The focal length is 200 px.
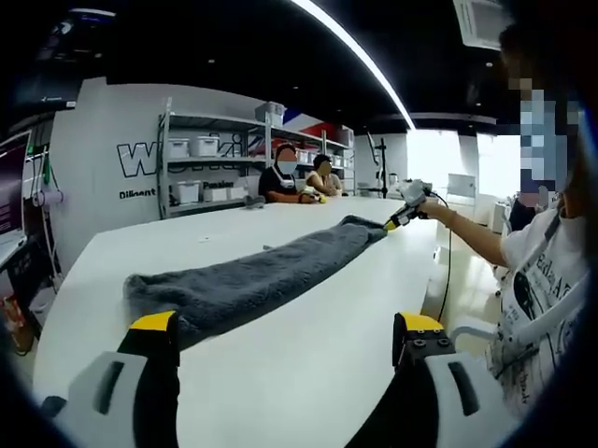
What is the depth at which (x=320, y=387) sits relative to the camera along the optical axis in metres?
0.132

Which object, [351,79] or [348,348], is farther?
[351,79]

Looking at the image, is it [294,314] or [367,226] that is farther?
[367,226]

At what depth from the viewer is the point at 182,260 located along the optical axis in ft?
1.352

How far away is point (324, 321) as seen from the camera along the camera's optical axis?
231 millimetres

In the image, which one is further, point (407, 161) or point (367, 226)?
point (407, 161)

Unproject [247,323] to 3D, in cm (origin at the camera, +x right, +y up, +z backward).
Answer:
(-6.0, -12.4, -22.6)

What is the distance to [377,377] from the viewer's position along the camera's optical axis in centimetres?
13.4

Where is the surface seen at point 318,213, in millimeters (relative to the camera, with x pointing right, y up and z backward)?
(125, 68, -1033)

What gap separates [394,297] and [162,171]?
277.1 cm

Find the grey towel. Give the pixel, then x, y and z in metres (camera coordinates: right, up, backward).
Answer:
(252, 285), at (-0.060, -0.086, -0.274)

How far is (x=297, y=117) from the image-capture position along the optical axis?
3885 mm

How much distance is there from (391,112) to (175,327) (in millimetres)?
5754

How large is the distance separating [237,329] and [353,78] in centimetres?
402.0

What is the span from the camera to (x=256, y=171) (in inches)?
128.80

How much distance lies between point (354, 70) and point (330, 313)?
12.103ft

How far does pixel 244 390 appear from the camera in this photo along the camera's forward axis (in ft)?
0.415

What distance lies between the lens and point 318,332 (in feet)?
0.688
